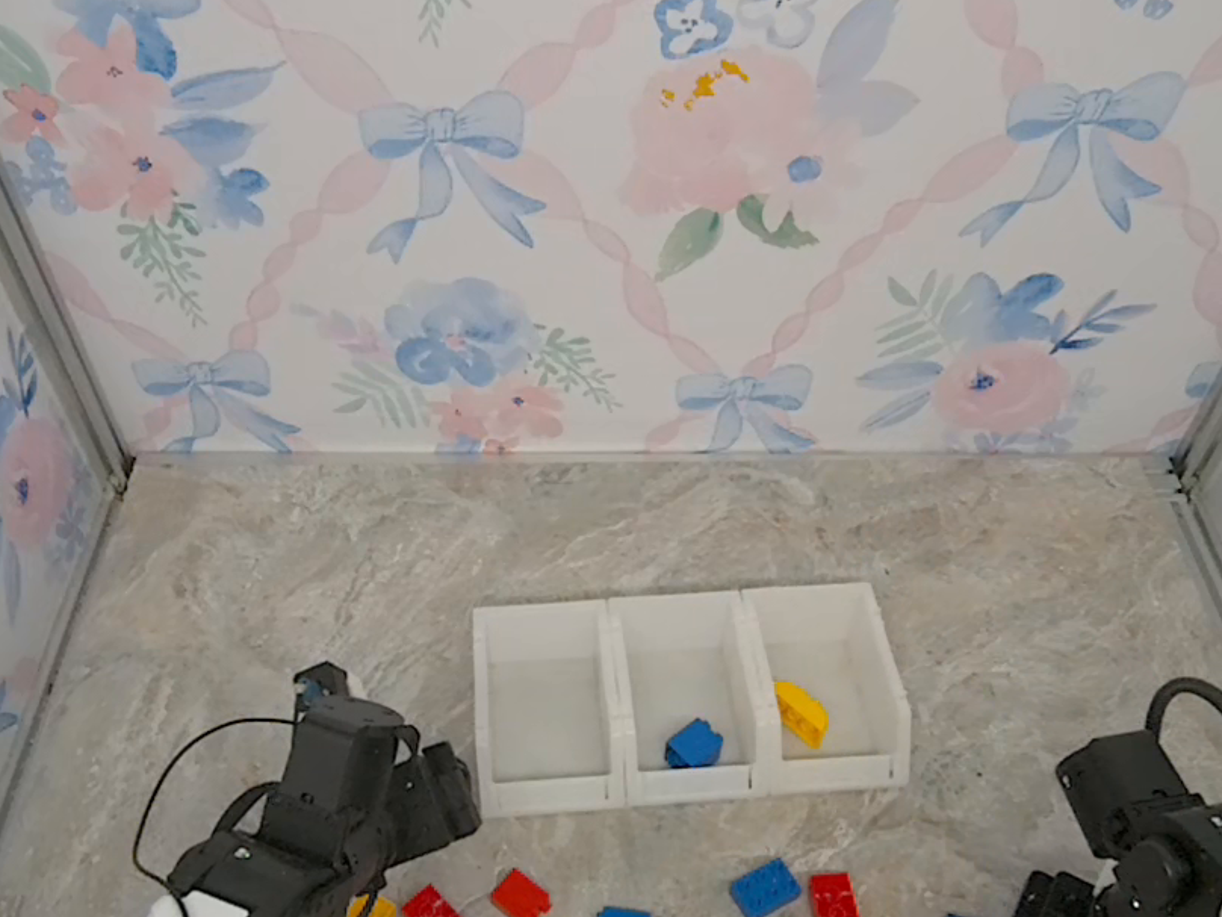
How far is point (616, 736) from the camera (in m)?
0.937
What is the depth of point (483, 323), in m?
1.139
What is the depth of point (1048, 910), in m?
0.760
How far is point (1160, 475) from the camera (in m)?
1.258
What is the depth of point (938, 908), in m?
0.918
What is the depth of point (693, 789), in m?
0.956
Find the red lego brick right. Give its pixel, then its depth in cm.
(832, 895), 91.2 cm
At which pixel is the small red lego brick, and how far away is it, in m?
(514, 893), 0.921 m
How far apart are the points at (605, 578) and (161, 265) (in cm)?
52.5
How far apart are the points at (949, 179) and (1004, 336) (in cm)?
20.2
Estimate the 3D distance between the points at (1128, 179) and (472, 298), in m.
0.614
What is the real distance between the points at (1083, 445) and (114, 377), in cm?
105.6
